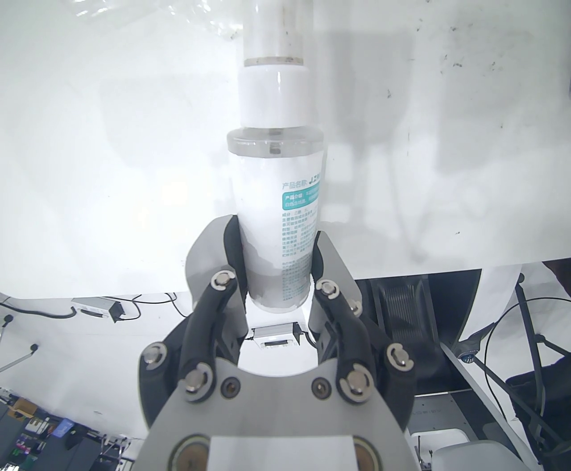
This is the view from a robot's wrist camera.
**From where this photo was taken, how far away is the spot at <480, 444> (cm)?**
32.3 cm.

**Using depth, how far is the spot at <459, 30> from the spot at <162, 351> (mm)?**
165 mm.

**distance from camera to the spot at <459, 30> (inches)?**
2.9 in.

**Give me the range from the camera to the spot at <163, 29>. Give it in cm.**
8.1 cm.

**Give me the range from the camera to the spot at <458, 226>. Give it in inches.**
4.9 in.

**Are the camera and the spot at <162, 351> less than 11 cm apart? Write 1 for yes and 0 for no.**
1

